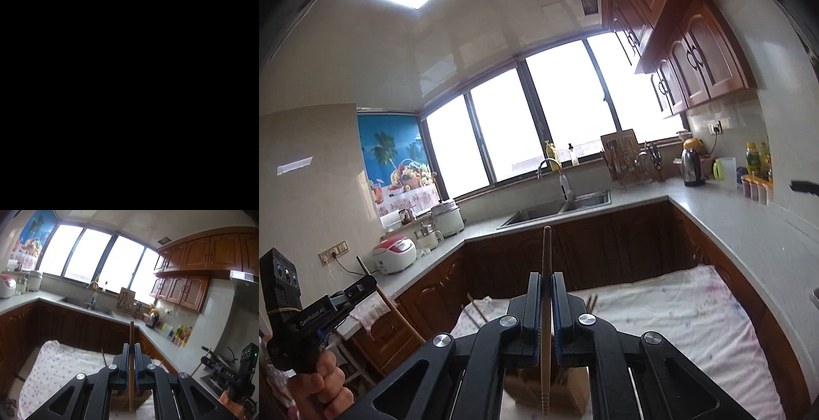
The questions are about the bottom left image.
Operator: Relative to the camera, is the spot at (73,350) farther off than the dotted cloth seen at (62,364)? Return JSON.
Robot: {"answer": true}
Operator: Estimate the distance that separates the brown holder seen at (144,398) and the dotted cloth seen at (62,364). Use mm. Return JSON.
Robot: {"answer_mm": 382}
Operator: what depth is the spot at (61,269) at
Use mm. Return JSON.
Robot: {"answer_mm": 1492}
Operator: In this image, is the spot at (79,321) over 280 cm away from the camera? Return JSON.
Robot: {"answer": false}
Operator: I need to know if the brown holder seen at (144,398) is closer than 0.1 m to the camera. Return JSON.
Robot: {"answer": false}
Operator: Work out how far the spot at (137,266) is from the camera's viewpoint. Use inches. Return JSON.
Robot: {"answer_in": 72.4}
